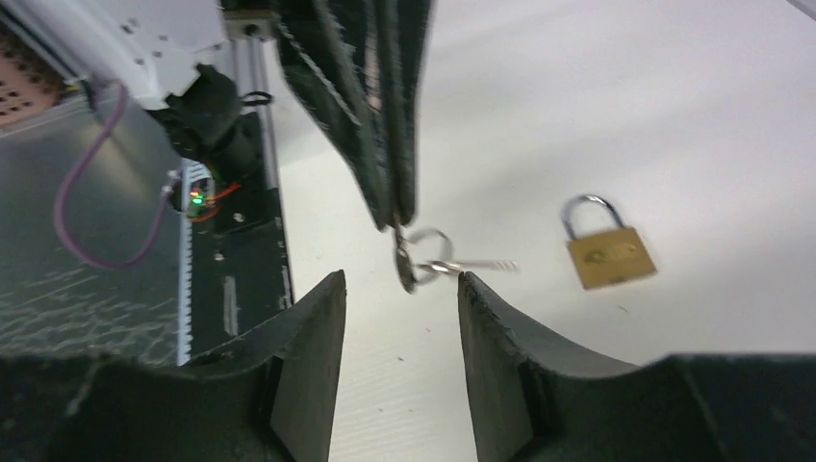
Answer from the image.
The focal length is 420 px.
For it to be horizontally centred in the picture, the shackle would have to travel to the left.
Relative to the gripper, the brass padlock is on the right.
